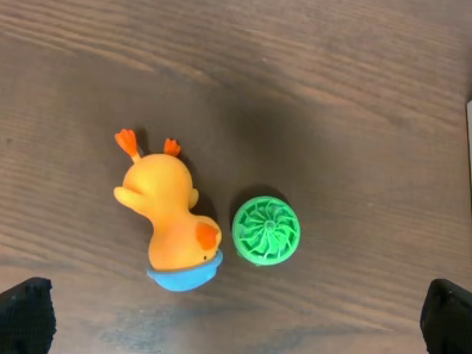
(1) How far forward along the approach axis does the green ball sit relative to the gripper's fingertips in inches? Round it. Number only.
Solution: 7
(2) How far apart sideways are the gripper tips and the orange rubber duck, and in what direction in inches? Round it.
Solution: left 2
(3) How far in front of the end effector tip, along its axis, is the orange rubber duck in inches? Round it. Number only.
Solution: 6
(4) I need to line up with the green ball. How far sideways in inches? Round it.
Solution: right 1
